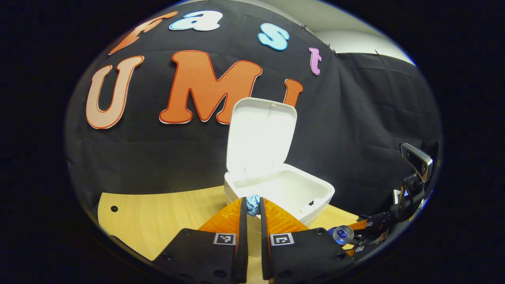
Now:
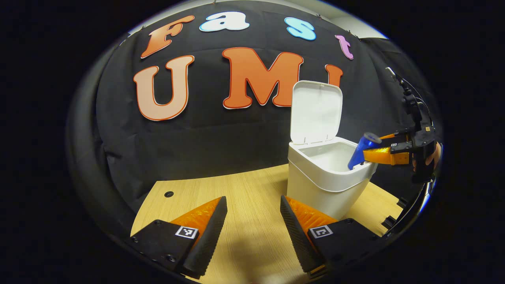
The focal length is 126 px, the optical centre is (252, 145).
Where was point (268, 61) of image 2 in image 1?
[221, 70]
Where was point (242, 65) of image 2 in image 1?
[189, 72]
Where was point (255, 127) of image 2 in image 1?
[194, 146]
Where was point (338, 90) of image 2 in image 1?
[292, 110]
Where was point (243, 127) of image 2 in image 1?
[180, 145]
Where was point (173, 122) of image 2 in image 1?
[110, 132]
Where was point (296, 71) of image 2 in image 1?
[250, 83]
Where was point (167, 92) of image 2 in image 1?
[109, 97]
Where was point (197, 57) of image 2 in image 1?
[146, 58]
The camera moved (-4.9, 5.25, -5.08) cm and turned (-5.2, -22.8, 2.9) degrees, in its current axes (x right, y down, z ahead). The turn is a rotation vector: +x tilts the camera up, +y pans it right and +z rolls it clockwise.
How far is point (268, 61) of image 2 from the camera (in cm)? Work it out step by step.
Match in image 1: (221, 70)
Lens distortion: too large to triangulate
Estimated depth ≈ 40.9 cm
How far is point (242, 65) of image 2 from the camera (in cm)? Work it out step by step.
Match in image 1: (189, 72)
Lens distortion: too large to triangulate
Estimated depth ≈ 39.7 cm
